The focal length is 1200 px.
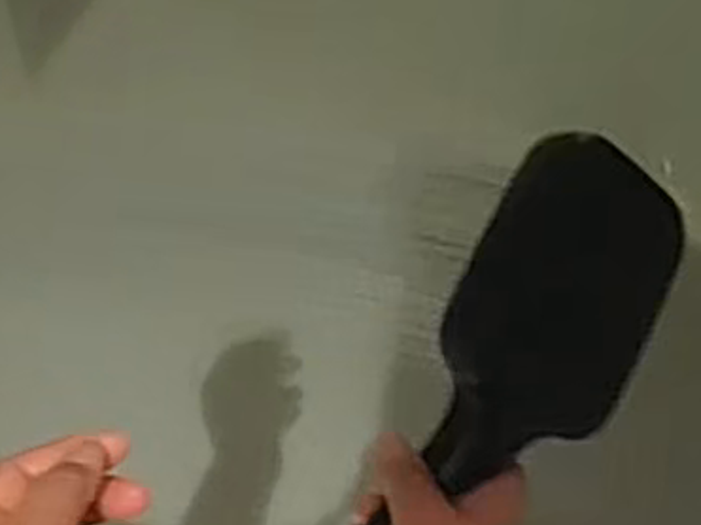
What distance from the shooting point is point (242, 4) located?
1.912m

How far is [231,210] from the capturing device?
2019 millimetres

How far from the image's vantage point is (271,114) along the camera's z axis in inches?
78.28

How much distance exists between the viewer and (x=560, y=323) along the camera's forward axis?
0.543m

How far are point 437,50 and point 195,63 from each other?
0.388 meters

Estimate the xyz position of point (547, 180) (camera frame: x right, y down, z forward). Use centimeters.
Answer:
(8.5, -3.6, 53.0)

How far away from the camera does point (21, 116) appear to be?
6.030ft

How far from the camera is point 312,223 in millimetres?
2039

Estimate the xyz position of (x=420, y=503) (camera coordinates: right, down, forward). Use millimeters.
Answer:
(30, 102, 507)

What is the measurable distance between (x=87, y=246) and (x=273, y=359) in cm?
55.9

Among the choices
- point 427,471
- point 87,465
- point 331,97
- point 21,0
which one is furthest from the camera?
point 331,97

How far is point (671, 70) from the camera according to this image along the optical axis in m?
1.797

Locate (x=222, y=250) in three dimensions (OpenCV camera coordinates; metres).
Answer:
(-0.217, -0.020, 2.021)

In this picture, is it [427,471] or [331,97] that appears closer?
[427,471]

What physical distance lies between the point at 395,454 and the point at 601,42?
142.6 cm

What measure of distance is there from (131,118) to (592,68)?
2.361 ft

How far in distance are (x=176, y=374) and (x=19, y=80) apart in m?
0.556

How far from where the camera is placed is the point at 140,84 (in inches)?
74.66

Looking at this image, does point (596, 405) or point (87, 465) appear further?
point (596, 405)

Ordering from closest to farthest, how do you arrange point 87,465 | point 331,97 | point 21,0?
point 87,465
point 21,0
point 331,97

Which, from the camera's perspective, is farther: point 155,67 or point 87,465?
point 155,67

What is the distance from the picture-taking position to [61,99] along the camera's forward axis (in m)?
1.850

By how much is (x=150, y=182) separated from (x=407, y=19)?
1.603 ft
